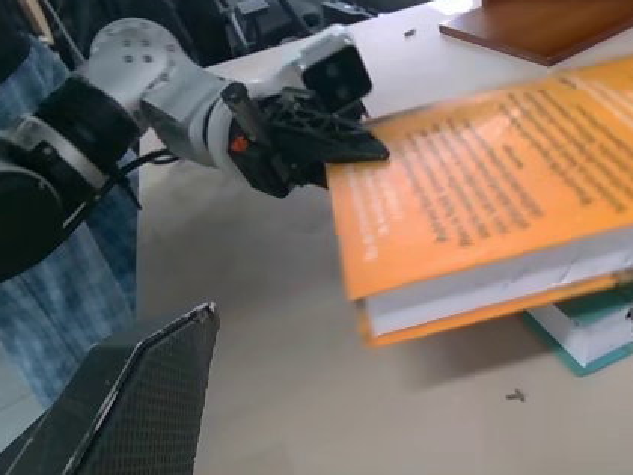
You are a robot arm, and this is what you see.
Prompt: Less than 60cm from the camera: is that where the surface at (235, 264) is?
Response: Yes

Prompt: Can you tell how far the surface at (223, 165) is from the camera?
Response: 37.3cm

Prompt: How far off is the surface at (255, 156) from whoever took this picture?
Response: 35.1cm

